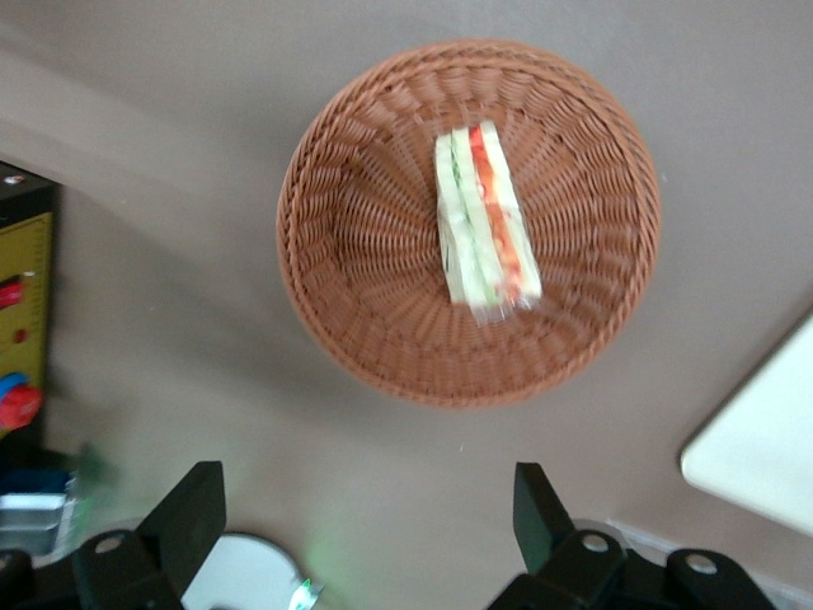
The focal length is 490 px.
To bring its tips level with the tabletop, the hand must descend 30 cm.
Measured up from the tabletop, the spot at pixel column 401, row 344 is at 2 cm.
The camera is 42 cm above the tabletop.
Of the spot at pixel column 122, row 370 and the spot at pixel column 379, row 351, the spot at pixel column 379, row 351 is higher.
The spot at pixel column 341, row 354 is 6 cm above the tabletop.
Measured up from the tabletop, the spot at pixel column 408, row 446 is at 0 cm.
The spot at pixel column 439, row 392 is 5 cm above the tabletop.
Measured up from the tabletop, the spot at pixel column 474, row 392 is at 5 cm.
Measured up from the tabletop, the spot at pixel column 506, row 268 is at 12 cm.
